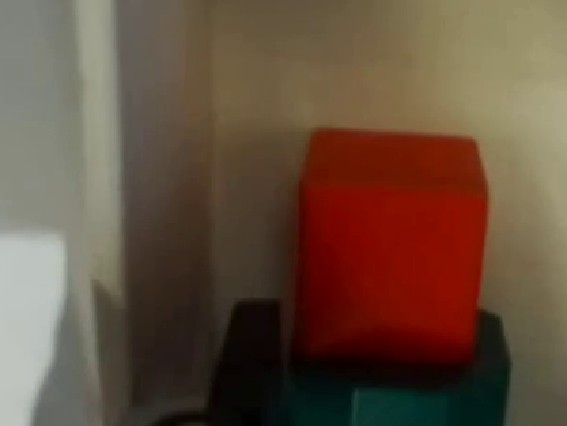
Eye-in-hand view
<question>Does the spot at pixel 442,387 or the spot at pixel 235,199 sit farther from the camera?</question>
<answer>the spot at pixel 235,199</answer>
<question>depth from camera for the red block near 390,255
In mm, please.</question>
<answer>approx. 159 millimetres</answer>
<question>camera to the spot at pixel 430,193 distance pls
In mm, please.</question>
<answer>approx. 156 millimetres</answer>
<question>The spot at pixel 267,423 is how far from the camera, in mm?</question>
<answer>approx. 130 millimetres</answer>
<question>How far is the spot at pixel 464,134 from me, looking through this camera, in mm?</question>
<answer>approx. 182 millimetres</answer>
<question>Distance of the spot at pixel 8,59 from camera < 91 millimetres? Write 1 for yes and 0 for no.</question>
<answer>0</answer>
